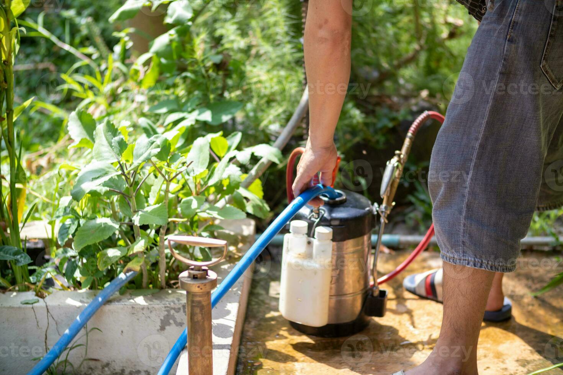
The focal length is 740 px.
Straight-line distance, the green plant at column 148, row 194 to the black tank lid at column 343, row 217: 1.4 ft.
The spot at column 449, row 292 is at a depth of 4.7 ft.
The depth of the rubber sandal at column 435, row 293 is 6.2 ft.
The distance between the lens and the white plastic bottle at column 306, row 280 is 5.3 ft.
